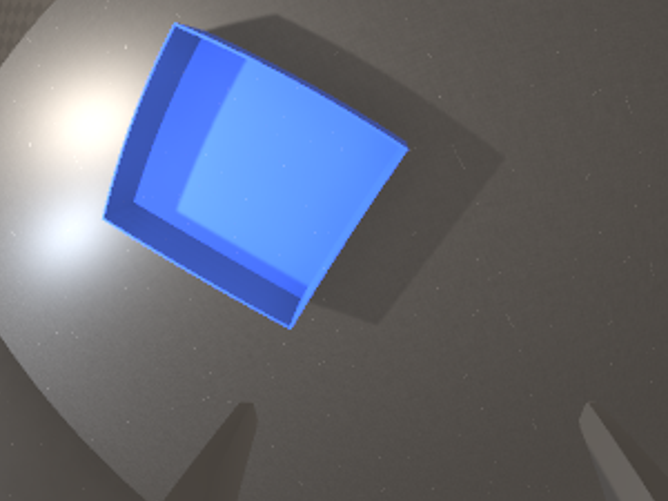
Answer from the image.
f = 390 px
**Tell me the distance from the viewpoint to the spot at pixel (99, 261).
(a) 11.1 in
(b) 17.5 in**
b

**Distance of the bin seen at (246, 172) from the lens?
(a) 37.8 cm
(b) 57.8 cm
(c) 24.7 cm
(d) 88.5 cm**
a

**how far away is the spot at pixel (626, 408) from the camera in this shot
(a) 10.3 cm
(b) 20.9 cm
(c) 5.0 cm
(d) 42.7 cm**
d

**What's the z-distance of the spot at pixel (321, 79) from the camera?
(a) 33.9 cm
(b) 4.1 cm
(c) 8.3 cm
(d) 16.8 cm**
a

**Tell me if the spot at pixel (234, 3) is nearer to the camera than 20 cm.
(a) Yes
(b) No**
b

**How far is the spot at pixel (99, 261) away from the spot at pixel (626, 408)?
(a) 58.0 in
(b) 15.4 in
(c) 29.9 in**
c

